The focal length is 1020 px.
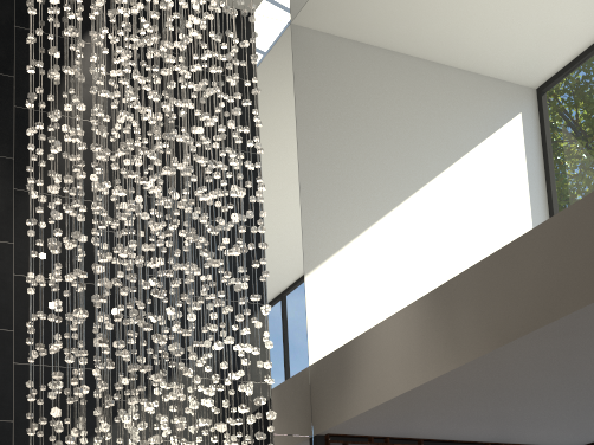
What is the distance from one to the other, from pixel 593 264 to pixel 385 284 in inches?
122

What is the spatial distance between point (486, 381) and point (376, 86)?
322 centimetres

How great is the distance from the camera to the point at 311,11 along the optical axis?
799cm

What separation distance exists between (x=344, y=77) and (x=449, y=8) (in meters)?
0.91

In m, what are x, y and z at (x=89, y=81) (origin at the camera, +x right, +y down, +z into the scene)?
(-1.35, -0.88, 7.16)

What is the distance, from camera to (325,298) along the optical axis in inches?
288

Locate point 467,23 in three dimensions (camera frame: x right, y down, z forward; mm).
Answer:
(1303, -1466, 8166)

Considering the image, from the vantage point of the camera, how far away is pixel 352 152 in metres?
7.91

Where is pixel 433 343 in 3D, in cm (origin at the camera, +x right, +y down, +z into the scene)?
(76, 66, 565)

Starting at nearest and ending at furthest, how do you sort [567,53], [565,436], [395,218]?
[565,436]
[395,218]
[567,53]

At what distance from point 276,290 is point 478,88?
108 inches

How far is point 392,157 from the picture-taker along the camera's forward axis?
8062mm

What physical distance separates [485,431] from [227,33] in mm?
3113

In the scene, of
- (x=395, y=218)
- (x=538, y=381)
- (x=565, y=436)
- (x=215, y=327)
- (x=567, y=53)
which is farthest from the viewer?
(x=567, y=53)

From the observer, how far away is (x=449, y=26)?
8199 mm

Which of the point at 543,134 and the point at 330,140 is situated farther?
the point at 543,134

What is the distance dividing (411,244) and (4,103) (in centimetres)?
299

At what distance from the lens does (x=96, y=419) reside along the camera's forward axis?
20.5ft

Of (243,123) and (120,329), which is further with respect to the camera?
(243,123)

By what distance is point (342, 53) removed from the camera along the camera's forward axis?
8227 mm

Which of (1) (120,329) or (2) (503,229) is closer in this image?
(1) (120,329)

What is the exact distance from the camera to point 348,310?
736 cm

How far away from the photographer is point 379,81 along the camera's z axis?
8291 mm
